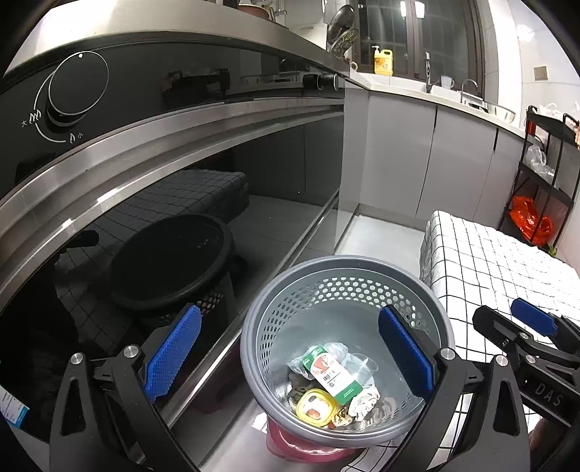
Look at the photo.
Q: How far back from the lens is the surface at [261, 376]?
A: Close to 20.0 centimeters.
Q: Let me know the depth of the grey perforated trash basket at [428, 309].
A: About 25.8 centimeters.
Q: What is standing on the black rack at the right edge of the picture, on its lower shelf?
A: It is a bright orange-red plastic bag or packet.
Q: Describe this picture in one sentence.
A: Gripper arms with blue pads are held around a grey perforated basket with some trash in it, in a kitchen with a shiny black oven on the left and grey cabinets behind.
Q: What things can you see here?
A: Basket, trash, oven, cabinets, counter, yellow bottle, faucet, black shelf, gripper arms
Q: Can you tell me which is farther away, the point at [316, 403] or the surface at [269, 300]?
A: The point at [316, 403].
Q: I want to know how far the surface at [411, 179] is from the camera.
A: That's 102.7 centimeters.
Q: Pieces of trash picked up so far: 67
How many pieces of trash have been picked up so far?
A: 67 pieces
